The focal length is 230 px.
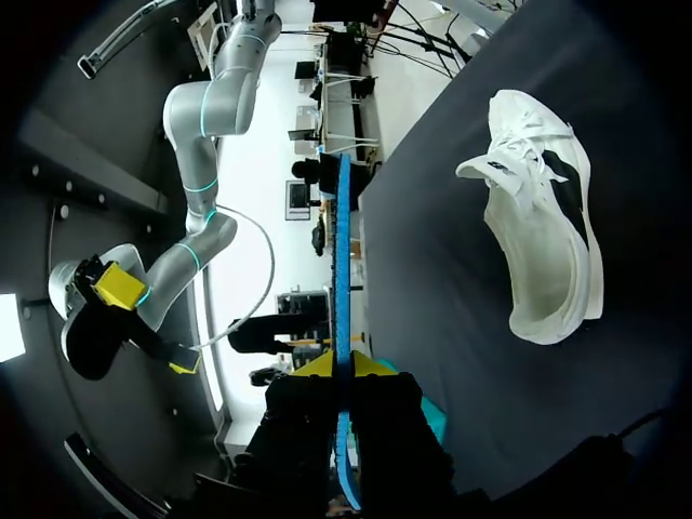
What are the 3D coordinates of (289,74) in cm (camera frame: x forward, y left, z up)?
(318.6, 106.8, 371.7)

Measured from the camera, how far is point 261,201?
3130 mm

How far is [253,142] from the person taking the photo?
3.106 metres

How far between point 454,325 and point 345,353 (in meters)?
0.385

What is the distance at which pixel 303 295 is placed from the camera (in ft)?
9.233

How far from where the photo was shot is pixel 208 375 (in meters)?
2.513

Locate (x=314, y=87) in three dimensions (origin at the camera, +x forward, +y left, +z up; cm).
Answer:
(323.1, 55.2, 327.0)

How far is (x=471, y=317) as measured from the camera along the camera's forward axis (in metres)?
0.345

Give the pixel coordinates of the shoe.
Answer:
(541,216)

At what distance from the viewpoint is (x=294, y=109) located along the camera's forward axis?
322.4 cm

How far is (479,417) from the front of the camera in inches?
11.15

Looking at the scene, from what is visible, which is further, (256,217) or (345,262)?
(256,217)

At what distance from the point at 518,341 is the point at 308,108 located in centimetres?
413.2

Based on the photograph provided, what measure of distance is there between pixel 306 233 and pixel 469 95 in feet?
10.056

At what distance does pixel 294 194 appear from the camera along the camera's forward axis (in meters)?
3.144

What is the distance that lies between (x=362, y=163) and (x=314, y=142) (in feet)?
2.688

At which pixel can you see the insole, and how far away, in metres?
[343,271], 0.088 metres

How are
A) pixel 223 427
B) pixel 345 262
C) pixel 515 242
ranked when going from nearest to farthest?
pixel 345 262 < pixel 515 242 < pixel 223 427

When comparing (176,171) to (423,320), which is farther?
(176,171)
